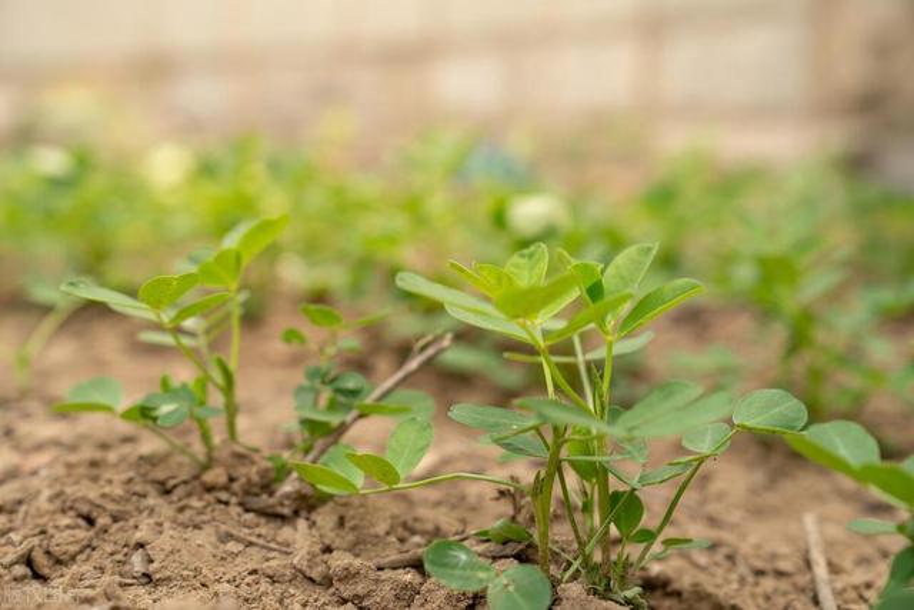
less depth (the plant stem at x=603, y=450 vs the dry stick at x=383, y=392) = plant stem
the green leaf at x=443, y=295 distance from lens (centimeters) = 55.2
depth at the oval leaf at x=490, y=417 (centimeters) = 59.0
distance from camera to the spot at pixel x=674, y=393 (centimeters) = 56.5
the spot at pixel x=153, y=470 z distance from camera (centimeters) = 71.7
front-most of the spot at pixel x=339, y=409, the spot at pixel x=777, y=457 = spot at pixel x=339, y=409
